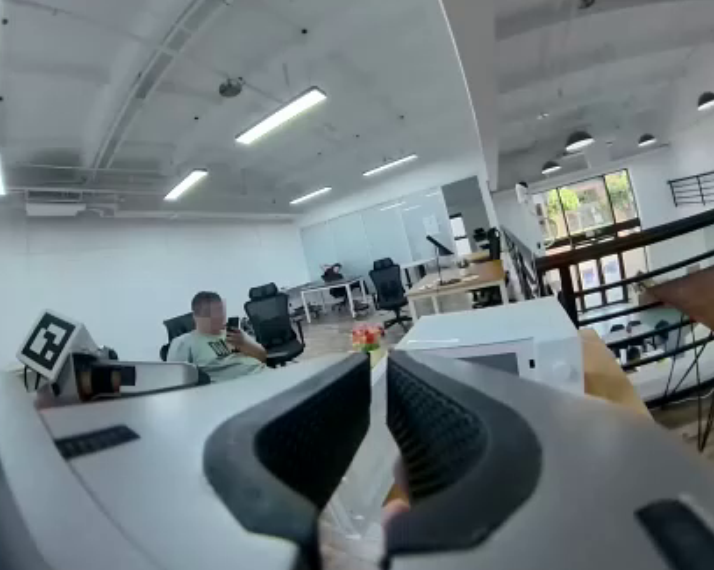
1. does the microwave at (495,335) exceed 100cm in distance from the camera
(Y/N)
N
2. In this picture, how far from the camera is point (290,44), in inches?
Close to 80in.
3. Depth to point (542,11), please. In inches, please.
Roughly 59in from the viewpoint.
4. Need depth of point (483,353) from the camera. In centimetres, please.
Depth: 59cm.
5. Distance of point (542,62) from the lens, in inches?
91in or so.
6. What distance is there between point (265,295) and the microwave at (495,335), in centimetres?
~286cm
